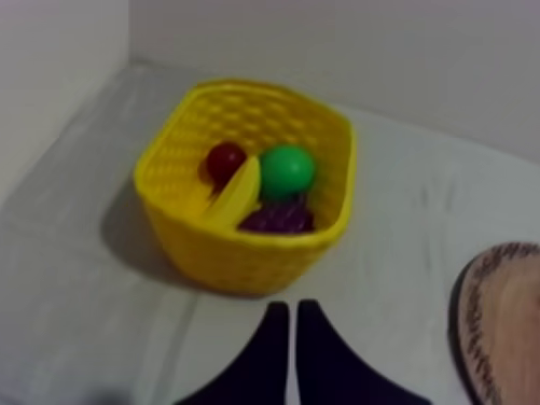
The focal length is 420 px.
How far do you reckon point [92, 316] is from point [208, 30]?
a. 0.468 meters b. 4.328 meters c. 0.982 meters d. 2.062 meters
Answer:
a
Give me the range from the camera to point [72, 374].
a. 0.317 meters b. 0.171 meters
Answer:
a
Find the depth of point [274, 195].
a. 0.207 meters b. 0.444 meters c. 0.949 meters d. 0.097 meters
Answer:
b
